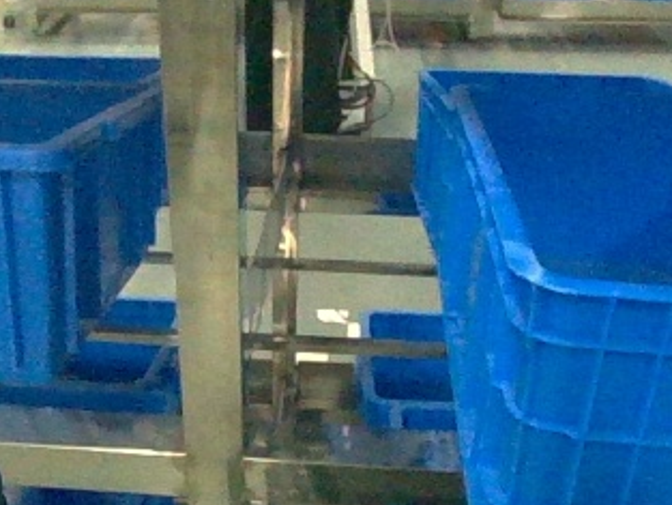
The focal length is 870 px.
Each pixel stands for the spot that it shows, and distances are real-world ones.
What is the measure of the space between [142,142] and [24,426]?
1.045ft

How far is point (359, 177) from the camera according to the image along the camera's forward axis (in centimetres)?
128.8

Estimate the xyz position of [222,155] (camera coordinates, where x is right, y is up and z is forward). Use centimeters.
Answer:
(-6.0, 5.0, 45.2)

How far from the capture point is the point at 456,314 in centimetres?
63.7

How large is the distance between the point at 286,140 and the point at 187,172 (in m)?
0.738

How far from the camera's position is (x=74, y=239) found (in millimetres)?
603

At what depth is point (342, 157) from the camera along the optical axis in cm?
128.0

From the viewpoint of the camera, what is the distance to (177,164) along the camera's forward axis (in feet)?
1.494

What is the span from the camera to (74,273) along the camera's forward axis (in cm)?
61.1

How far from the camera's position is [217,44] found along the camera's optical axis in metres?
0.426

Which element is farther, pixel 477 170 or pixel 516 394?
pixel 477 170

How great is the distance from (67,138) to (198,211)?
156 mm

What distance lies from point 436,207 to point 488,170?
0.855 ft

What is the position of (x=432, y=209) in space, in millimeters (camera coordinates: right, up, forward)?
(90, 40, 830)

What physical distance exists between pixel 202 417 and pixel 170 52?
22.9cm

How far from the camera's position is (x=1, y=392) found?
687 mm

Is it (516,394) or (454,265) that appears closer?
(516,394)

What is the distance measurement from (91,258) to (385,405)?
537 mm

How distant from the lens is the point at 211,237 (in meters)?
0.475

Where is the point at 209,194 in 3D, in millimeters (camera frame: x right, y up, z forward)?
(-68, 31, 463)
